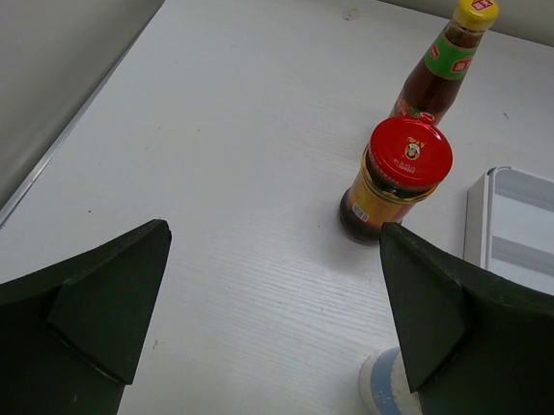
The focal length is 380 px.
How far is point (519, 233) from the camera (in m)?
0.409
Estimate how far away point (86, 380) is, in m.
0.092
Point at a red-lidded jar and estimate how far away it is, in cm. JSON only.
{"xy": [407, 153], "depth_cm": 29.1}
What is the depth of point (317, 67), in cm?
51.6
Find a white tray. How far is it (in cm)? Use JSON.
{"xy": [535, 227], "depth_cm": 41.3}
